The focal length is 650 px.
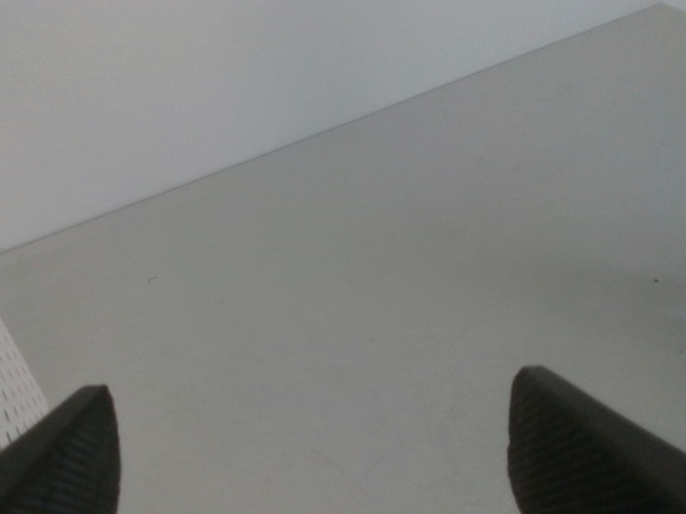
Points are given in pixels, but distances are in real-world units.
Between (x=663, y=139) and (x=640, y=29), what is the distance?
231 mm

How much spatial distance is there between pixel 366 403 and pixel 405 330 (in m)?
0.07

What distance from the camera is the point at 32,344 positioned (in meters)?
0.52

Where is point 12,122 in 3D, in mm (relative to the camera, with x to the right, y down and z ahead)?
(-279, -114, 534)

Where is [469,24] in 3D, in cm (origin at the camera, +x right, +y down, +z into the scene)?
(13.5, -25.0, 70.8)

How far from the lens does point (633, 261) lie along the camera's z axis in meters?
0.53

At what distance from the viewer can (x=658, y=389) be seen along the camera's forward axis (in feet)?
1.45

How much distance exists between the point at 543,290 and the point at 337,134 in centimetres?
29.3

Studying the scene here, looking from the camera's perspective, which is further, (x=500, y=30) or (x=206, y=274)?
(x=500, y=30)

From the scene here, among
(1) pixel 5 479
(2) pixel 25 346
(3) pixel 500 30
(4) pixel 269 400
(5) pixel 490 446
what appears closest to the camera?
(1) pixel 5 479

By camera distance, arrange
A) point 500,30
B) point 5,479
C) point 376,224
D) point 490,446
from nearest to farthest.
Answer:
point 5,479 → point 490,446 → point 376,224 → point 500,30

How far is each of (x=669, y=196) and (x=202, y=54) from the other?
428mm

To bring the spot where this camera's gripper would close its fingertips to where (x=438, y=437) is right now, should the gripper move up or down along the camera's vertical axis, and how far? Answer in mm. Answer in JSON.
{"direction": "down", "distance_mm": 89}

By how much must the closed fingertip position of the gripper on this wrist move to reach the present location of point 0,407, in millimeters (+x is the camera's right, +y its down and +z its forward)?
(-176, 50, 212)

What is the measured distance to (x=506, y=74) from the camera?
0.75 metres

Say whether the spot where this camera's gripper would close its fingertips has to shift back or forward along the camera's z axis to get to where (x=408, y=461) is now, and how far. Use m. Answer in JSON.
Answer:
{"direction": "forward", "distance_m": 0.298}

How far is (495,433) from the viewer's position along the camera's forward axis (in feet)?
1.40

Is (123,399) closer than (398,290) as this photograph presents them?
Yes

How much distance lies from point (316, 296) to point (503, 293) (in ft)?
0.48

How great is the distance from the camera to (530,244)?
0.55 m

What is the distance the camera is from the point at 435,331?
1.611 ft

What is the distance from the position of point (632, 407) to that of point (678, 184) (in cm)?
24.8

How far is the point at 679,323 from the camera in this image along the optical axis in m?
0.48

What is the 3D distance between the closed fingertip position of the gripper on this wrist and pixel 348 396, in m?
0.34

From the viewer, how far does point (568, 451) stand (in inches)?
3.86

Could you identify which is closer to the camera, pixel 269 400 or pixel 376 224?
pixel 269 400

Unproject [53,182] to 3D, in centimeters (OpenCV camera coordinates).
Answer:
(-26.7, -6.9, 58.5)
